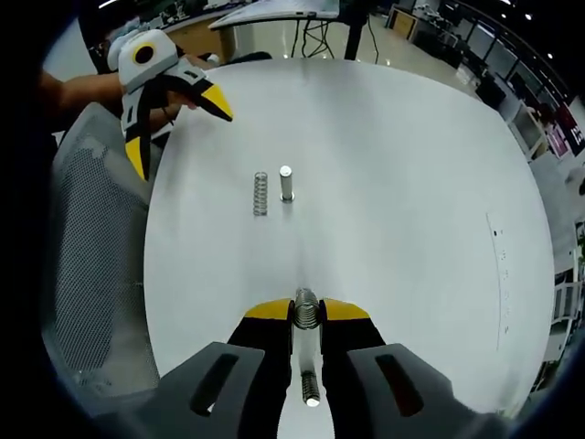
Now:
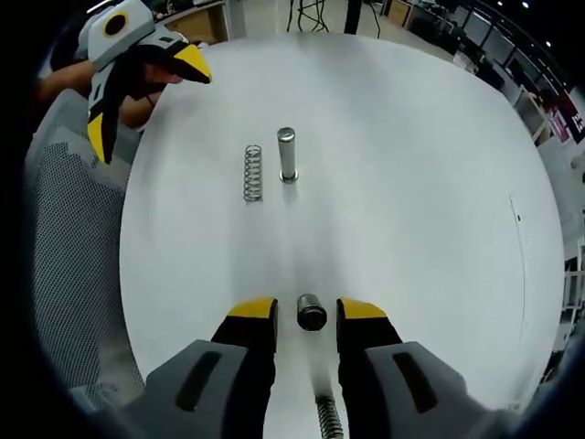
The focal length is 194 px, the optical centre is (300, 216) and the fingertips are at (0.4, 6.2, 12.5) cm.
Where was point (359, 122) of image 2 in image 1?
[348, 150]
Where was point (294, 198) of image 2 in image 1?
[292, 215]
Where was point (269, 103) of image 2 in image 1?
[274, 131]
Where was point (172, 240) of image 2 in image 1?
[193, 245]
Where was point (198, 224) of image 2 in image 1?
[216, 232]
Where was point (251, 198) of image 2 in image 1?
[258, 213]
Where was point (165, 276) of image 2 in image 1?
[187, 276]
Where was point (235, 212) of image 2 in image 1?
[245, 224]
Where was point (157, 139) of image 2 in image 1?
[178, 155]
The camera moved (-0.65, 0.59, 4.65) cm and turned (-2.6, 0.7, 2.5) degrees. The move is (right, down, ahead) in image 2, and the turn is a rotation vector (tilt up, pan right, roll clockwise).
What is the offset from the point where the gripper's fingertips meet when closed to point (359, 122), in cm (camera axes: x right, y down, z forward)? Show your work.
In image 1: (348, 150)
Lens distortion: too large to triangulate
Estimated depth ≈ 19.7 cm
Right of the camera ≈ 6.8 cm
Down from the camera ≈ -10.8 cm
From the fingertips = (right, down, depth) - fingertips = (6.8, -10.8, 19.7) - (0.4, 6.2, 12.5) = (6.4, -17.0, 7.2) cm
Is that point where the fingertips would close? no
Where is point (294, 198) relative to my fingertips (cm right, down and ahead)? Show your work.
In image 1: (292, 215)
Lens distortion: too large to triangulate
Estimated depth ≈ 16.6 cm
Right of the camera = (x - centre x) × depth / focal length = (294 - 300) × 16.6 / 194 = -0.5 cm
Down from the camera = (y - centre y) × depth / focal length = (198 - 216) × 16.6 / 194 = -1.5 cm
From the fingertips = (right, down, depth) - fingertips = (-0.5, -1.5, 16.6) - (0.4, 6.2, 12.5) = (-0.9, -7.7, 4.1) cm
Is that point where the fingertips would close? no
